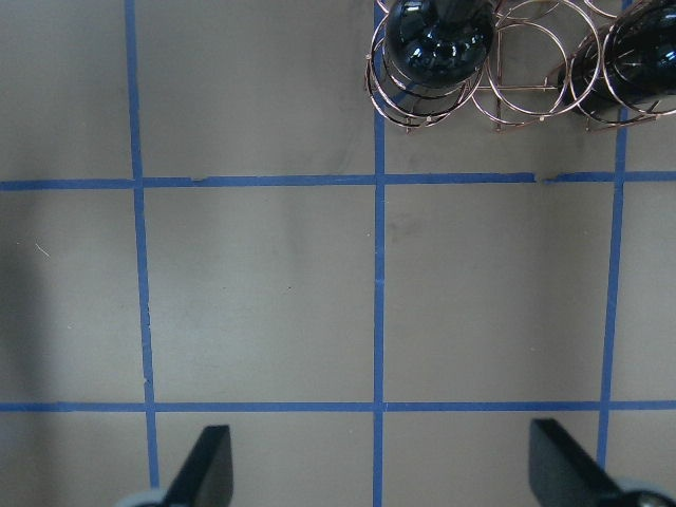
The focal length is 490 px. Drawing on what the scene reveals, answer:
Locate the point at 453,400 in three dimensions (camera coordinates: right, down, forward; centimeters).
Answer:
(11.5, 15.9, 51.5)

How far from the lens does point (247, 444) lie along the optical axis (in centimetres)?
52.7

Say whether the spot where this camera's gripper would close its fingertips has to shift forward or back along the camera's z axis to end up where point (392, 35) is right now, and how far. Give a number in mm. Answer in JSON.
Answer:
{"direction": "forward", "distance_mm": 161}

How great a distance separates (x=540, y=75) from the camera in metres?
0.472

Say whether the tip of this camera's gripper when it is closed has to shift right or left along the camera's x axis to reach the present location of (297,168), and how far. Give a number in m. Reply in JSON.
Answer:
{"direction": "left", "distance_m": 0.058}

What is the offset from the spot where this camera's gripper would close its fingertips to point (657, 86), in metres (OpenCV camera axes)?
(0.198, -0.170, 0.164)

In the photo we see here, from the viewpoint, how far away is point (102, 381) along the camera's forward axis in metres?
0.521

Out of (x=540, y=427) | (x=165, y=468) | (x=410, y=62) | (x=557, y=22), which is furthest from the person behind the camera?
(x=165, y=468)

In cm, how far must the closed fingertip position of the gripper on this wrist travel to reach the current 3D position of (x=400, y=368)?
36.1

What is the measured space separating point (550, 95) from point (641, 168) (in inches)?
4.58

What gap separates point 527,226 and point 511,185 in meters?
0.045

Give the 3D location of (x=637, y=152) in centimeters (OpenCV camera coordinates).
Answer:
(28.8, -9.6, 47.9)

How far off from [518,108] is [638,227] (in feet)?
0.586

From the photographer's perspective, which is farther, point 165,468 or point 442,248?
point 165,468

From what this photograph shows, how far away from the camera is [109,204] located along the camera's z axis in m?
0.496

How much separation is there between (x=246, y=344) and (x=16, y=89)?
34.5cm

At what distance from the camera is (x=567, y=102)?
0.455 metres

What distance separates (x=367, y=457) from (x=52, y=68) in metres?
0.513

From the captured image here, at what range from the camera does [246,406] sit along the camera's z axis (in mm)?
522

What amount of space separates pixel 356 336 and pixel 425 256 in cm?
11.0

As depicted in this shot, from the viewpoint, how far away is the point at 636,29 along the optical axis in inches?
12.80

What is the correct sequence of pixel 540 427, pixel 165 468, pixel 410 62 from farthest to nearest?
pixel 165 468 → pixel 410 62 → pixel 540 427

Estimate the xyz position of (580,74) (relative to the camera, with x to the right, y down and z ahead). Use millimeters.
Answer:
(199, -148, 411)

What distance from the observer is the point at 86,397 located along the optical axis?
523mm

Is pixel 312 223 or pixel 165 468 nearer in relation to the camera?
pixel 312 223

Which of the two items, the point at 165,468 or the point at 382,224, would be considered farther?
the point at 165,468

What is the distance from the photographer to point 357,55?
1.550ft
